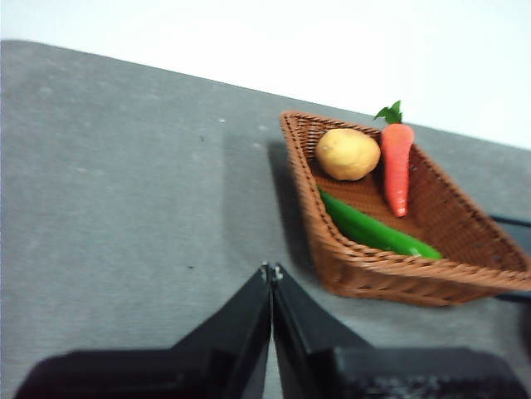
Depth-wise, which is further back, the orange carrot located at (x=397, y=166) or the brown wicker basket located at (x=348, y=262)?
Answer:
The orange carrot, it's more distant.
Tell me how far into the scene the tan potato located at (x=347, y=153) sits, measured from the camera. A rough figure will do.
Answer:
Approximately 44 centimetres.
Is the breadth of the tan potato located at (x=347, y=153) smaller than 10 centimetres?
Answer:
Yes.
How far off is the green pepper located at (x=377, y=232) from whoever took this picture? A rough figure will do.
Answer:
It's about 34 centimetres away.
